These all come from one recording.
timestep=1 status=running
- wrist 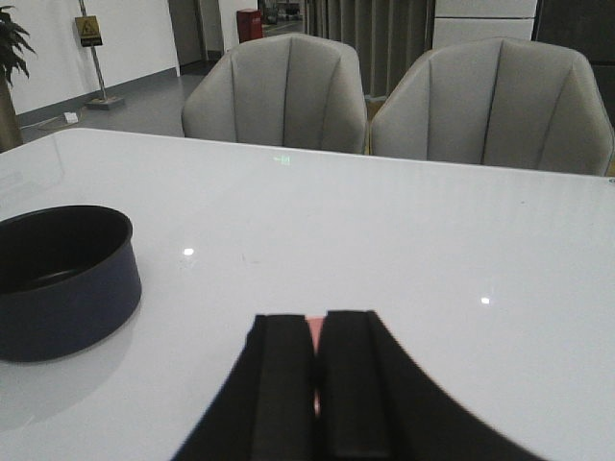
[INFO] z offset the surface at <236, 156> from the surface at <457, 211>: 9 inches
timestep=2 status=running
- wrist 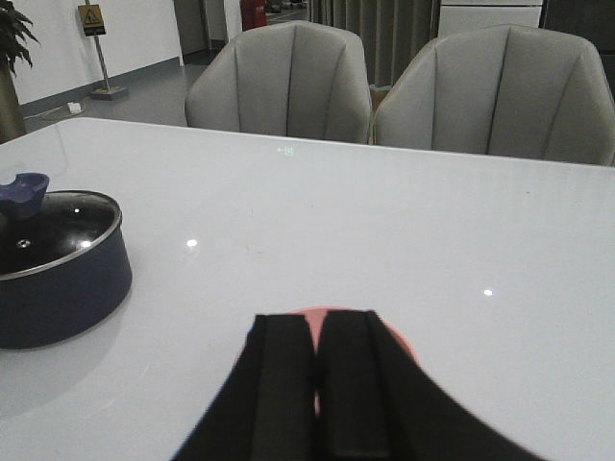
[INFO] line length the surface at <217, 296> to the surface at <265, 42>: 34 inches
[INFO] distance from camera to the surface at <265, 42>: 47 inches
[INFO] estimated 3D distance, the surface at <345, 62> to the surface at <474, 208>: 23 inches
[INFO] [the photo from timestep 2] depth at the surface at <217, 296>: 20 inches
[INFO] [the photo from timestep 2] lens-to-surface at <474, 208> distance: 25 inches
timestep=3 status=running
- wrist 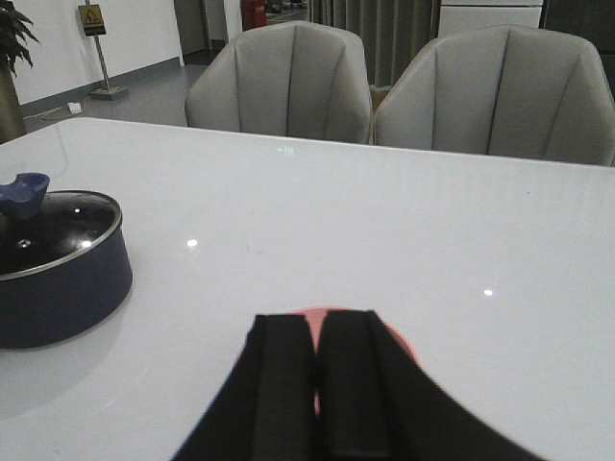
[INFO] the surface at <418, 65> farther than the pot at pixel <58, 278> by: 25 inches
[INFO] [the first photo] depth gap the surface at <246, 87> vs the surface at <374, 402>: 44 inches
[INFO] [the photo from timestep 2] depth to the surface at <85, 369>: 17 inches
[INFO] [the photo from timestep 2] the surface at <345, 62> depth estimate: 43 inches
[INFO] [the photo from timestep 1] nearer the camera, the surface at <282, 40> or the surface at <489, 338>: the surface at <489, 338>
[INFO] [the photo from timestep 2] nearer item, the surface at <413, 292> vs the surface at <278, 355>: the surface at <278, 355>
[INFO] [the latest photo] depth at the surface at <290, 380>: 3 inches
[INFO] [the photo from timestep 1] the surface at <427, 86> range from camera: 42 inches
